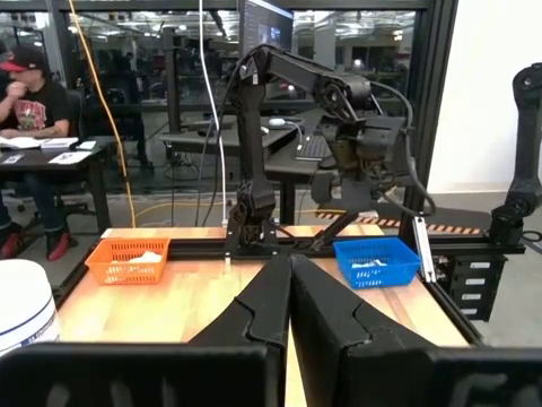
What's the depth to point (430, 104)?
It's 90.4 centimetres away.

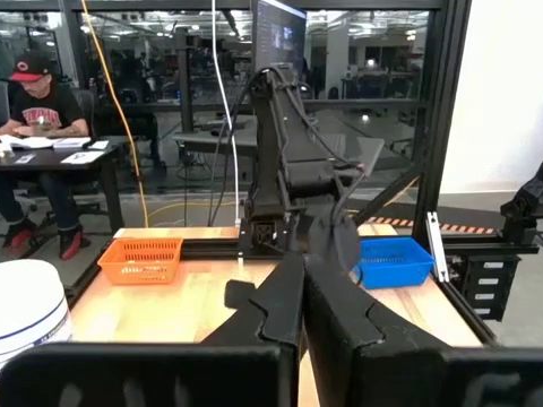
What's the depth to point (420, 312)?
It's 65.9 centimetres away.

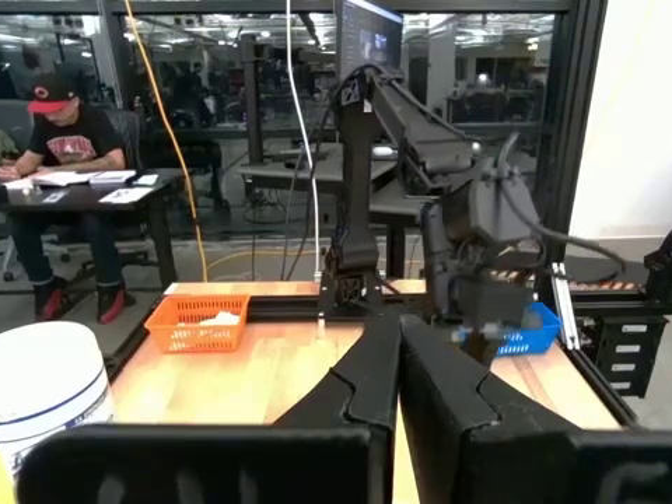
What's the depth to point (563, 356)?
It's 71.3 centimetres away.

